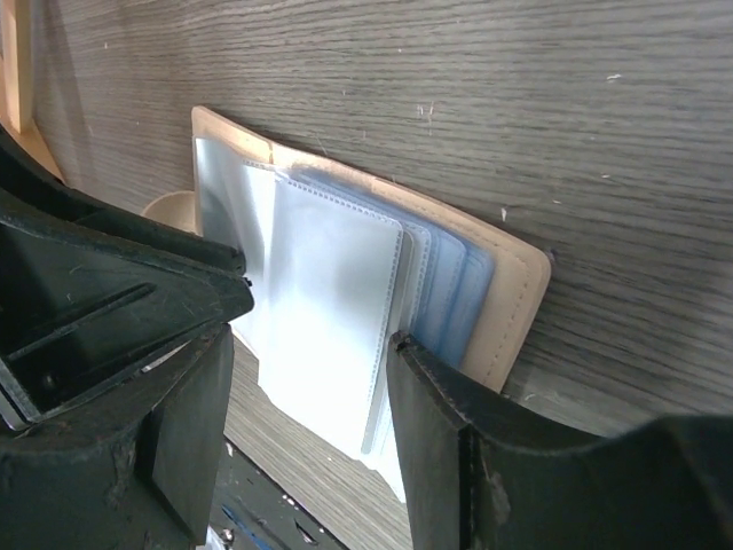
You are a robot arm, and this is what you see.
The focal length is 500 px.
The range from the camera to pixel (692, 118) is nine centimetres.
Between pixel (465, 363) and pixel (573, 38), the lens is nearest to pixel (573, 38).
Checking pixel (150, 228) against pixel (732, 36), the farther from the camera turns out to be pixel (150, 228).
